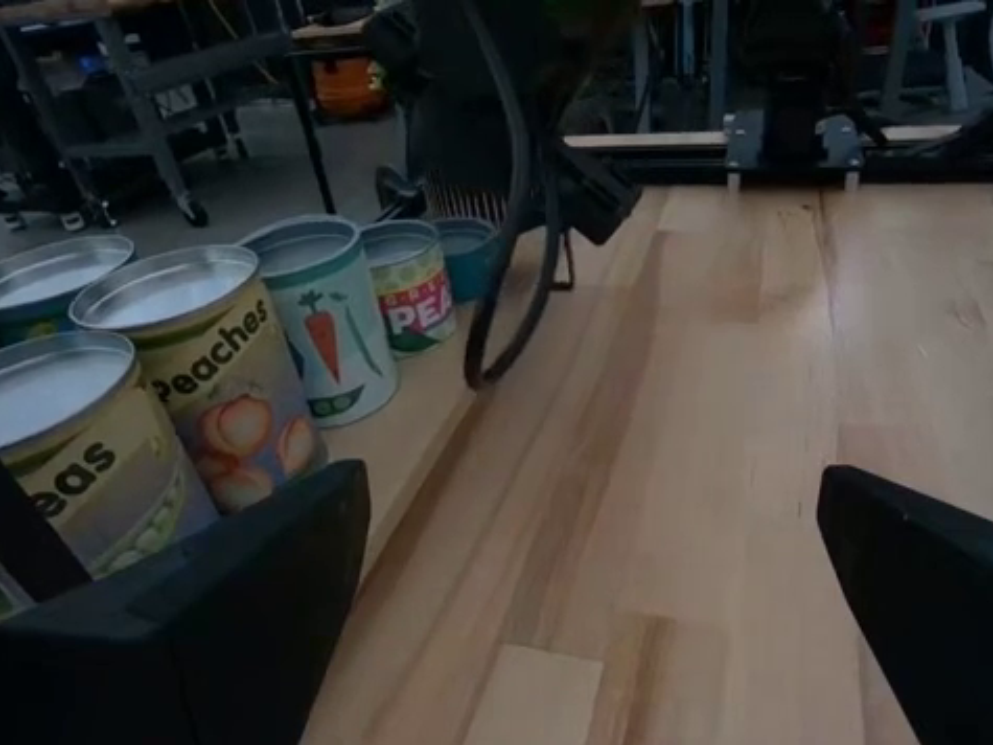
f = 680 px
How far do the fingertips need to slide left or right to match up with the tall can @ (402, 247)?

left 9.5 cm

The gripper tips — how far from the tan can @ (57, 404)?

17.2 cm

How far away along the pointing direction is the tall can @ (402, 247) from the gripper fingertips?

29.6 cm

